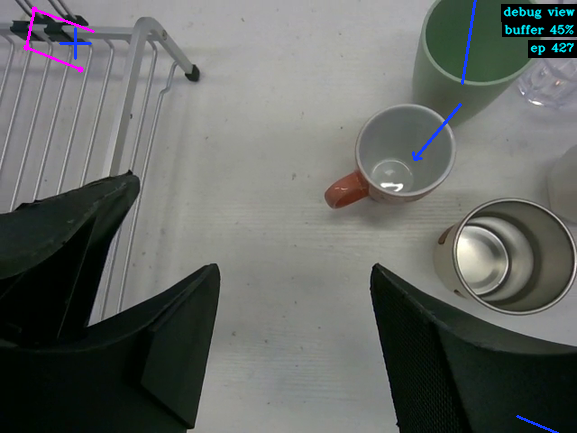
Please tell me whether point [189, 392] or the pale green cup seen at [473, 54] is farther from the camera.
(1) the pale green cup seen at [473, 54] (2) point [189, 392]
1

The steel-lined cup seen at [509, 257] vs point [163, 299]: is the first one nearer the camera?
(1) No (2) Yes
1

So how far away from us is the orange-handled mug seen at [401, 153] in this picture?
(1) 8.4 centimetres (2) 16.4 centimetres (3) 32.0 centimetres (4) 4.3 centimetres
3

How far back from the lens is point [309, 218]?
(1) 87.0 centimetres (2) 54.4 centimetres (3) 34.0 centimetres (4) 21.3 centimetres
3

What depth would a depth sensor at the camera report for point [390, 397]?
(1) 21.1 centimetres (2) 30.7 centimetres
2

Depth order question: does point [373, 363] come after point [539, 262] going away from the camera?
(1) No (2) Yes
2

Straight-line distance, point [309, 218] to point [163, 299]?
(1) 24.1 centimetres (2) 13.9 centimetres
1

